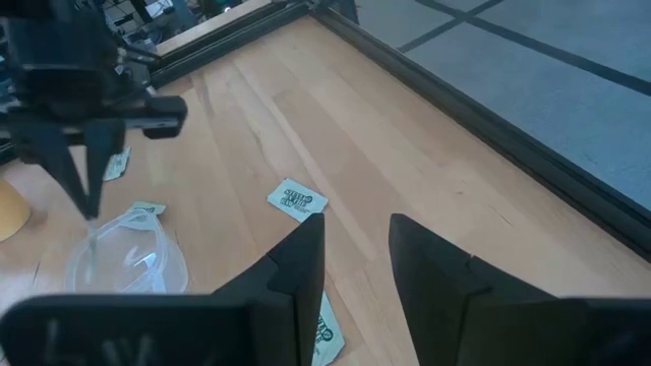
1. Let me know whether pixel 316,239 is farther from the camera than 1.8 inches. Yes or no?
yes
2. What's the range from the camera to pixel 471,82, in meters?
about 1.767 meters
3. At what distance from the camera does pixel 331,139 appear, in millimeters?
about 385 millimeters
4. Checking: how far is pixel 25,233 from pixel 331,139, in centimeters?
about 41.1 centimeters
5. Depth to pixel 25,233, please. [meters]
about 0.422 meters
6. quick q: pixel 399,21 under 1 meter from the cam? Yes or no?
no
